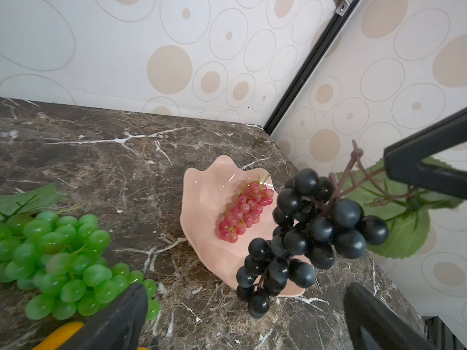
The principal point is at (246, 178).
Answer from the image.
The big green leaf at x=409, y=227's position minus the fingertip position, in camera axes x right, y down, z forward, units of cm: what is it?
10.1, -2.4, 2.9

